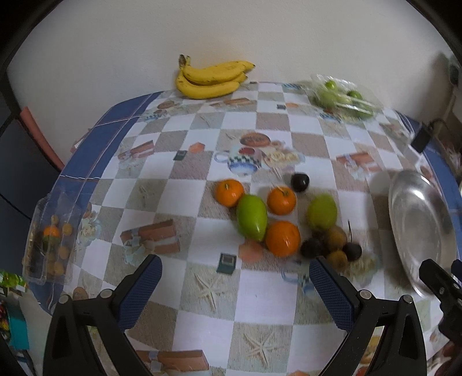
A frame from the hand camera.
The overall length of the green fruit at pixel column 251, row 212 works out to 2 inches.
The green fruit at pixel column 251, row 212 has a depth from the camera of 8 inches.
